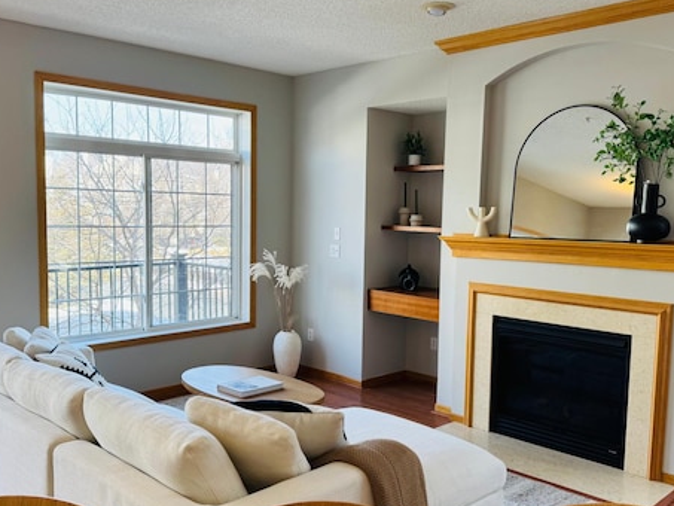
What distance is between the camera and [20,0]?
371cm

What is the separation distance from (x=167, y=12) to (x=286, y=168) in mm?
2090

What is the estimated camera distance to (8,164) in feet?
13.6

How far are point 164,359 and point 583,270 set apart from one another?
3130 mm

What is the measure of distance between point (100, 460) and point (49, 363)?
107cm

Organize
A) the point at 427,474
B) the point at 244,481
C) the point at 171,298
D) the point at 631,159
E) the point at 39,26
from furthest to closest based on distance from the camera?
the point at 171,298 > the point at 39,26 > the point at 631,159 > the point at 427,474 > the point at 244,481

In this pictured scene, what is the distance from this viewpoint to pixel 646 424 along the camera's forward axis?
3.56m

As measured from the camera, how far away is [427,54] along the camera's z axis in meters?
4.78

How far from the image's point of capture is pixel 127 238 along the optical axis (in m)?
4.85

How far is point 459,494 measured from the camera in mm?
2611

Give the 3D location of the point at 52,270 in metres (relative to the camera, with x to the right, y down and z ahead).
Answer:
(-1.97, 0.12, 4.47)

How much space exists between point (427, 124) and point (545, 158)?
1617 millimetres

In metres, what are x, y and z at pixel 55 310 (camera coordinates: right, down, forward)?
(-1.98, 0.40, 4.52)

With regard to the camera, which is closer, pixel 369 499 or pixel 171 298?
pixel 369 499

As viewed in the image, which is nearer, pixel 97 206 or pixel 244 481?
pixel 244 481

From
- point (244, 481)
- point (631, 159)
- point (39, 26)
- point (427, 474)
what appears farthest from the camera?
point (39, 26)

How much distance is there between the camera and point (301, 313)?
229 inches

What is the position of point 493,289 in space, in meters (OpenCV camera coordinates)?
(1.02, 0.24, 4.23)

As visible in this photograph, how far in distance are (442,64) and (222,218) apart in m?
2.18

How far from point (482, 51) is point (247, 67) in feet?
6.68

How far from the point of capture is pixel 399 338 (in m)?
5.66

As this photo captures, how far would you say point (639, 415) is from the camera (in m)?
3.60

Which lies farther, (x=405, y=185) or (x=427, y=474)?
(x=405, y=185)
